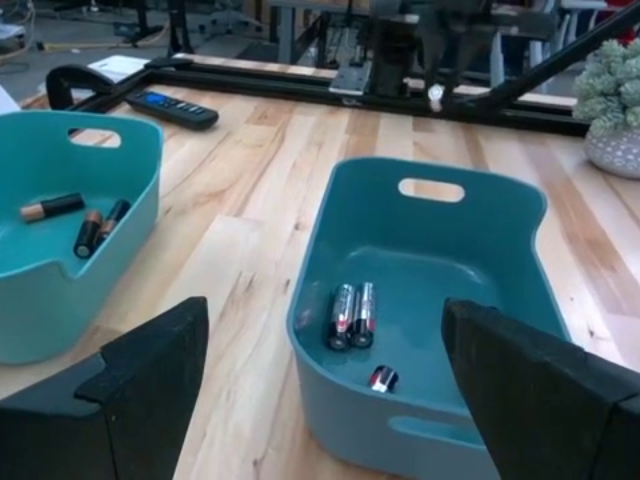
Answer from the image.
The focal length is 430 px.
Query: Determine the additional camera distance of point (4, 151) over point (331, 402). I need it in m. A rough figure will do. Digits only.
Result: 0.15
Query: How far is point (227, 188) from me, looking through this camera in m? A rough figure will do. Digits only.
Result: 0.43
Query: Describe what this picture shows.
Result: A gripper reaches over a wooden table holding two teal bins with batteries in them, along with a remote control and a potted plant.
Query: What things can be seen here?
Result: Two bins, batteries, a remote, a potted plant, a wooden table and gripper fingers.
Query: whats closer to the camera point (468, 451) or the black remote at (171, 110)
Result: point (468, 451)
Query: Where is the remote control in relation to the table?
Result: The remote control is lying on the wooden table, behind the left bin.
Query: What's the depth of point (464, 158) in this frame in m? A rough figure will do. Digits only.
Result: 0.53
